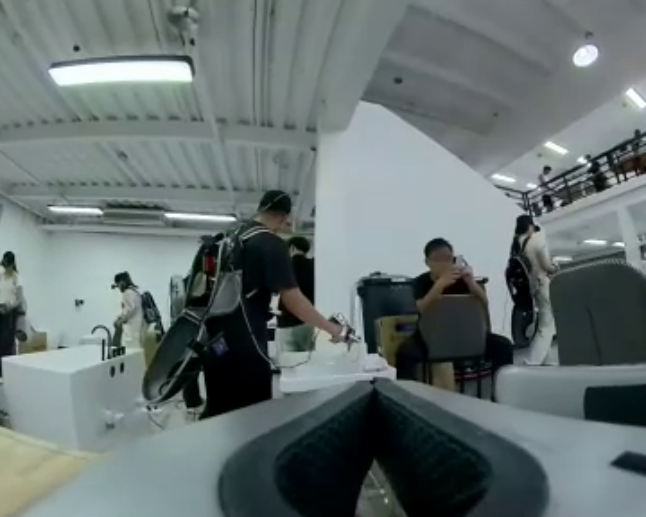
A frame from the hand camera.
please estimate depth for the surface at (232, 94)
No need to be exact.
2.2 m
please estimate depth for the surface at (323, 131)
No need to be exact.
2.3 m
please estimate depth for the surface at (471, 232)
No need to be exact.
3.3 m
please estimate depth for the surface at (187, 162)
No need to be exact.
3.4 m
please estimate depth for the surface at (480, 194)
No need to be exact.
3.6 m
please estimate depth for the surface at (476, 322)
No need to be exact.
1.5 m
